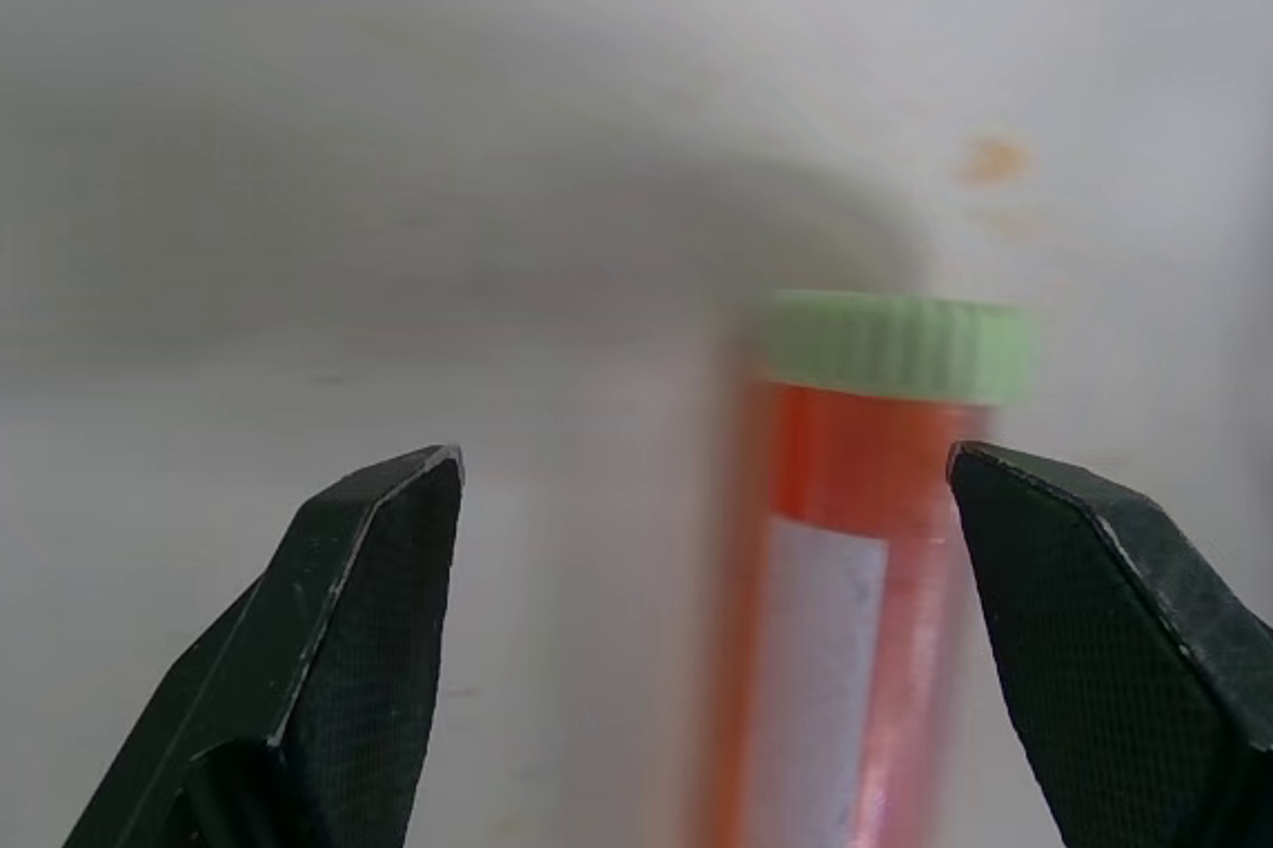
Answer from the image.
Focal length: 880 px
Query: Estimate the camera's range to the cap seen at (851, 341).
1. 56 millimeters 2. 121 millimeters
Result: 2.
